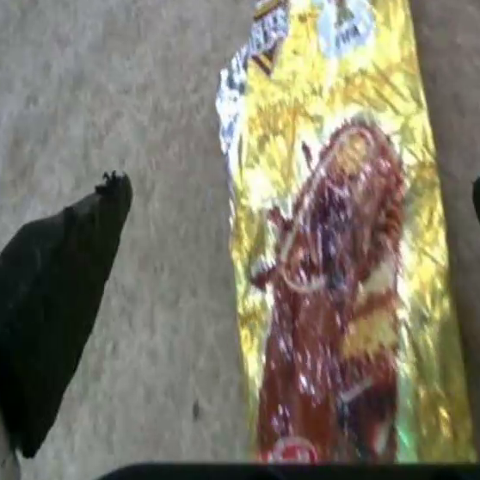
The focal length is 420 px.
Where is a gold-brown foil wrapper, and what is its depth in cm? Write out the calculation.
Pixel: (334, 123)
Edges: (232, 197), (436, 170)
Size in pixels = sqrt((436 - 232)^2 + (197 - 170)^2) = 206 px
True size ≈ 6.9 cm
Depth = focal length * true size / size in pixels = 420 * 6.9 / 206 = 14.1 cm
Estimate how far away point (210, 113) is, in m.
0.175
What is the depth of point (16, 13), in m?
0.237
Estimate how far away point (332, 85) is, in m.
0.140
